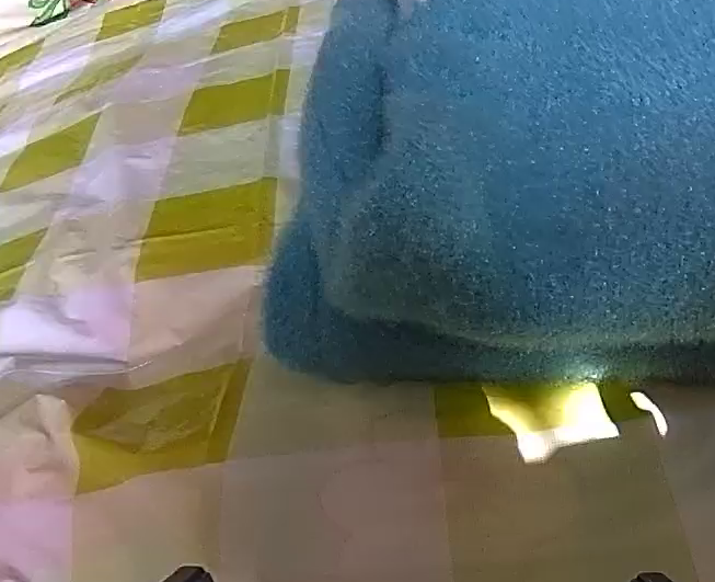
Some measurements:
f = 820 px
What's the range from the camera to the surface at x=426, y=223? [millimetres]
Somewhere near 165 millimetres.
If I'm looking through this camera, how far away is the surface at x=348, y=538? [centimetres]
Around 18.7 centimetres.
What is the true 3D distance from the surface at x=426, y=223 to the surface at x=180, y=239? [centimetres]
Looks like 17.3 centimetres.
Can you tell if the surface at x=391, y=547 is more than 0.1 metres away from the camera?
Yes
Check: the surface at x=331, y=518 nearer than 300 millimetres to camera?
Yes
